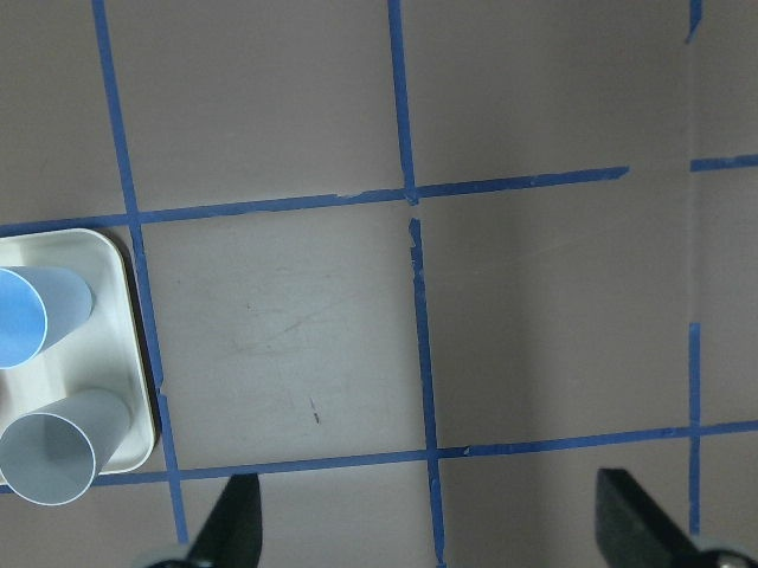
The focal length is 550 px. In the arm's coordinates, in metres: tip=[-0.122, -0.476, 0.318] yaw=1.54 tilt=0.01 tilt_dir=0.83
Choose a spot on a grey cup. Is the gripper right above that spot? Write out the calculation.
Grey cup: pixel (53, 450)
Spot straight below the gripper: (397, 308)
Gap right in the picture ≈ -0.297 m
Gap up in the picture ≈ -0.113 m
Picture right, in the arm's axes = (cos(yaw), sin(yaw)) = (cos(1.54), sin(1.54)) = (0.031, 1.000)
Picture up, in the arm's axes = (-sin(yaw), cos(yaw)) = (-1.000, 0.031)
Move = gap right * picture right + gap up * picture up = -0.297 * (0.031, 1.000) + (-0.113) * (-1.000, 0.031) = (0.104, -0.301) m
Goal = tip + move = (-0.122, -0.476) + (0.104, -0.301) = (-0.018, -0.777) m
Length of the move = sqrt(0.104^2 + (-0.301)^2) = 0.318 m
Lined up (within 0.02 m)? 0.318 >= 0.02, so no
